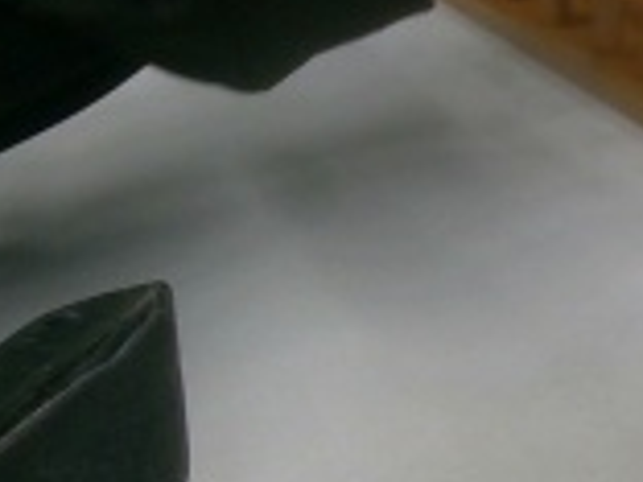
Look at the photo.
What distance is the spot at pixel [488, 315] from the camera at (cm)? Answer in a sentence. The range from the camera to the spot at pixel [488, 315] is 28 cm.
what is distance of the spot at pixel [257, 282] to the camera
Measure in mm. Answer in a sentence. The distance from the camera to the spot at pixel [257, 282] is 316 mm.
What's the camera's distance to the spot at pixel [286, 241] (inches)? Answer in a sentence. The camera sees the spot at pixel [286, 241] at a depth of 13 in.
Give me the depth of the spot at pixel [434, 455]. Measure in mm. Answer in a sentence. The spot at pixel [434, 455] lies at roughly 248 mm from the camera.
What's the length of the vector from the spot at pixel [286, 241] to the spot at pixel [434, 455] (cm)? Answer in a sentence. distance from the spot at pixel [286, 241] to the spot at pixel [434, 455] is roughly 11 cm
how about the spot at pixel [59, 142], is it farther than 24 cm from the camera yep
